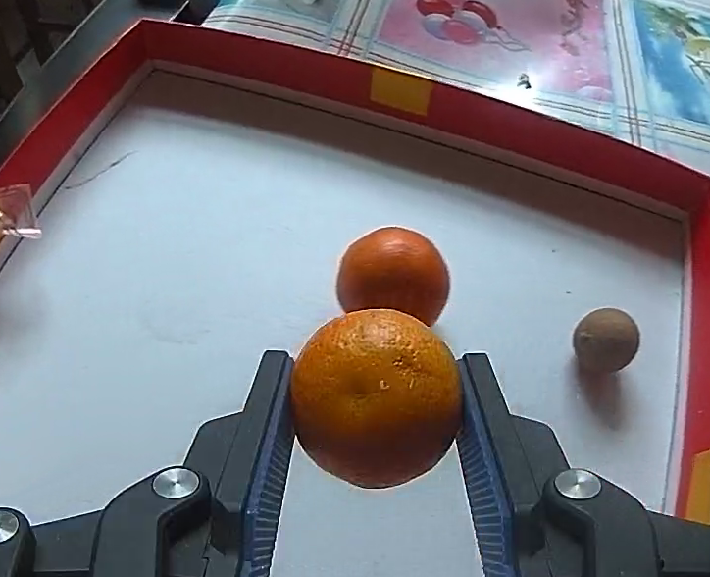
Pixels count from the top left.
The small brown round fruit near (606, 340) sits 18 cm from the camera.
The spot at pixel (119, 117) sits 25 cm from the camera.
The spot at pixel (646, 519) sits 7 cm from the camera.
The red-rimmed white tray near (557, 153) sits 23 cm from the camera.
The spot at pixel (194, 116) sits 25 cm from the camera.
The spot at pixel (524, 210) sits 23 cm from the camera.
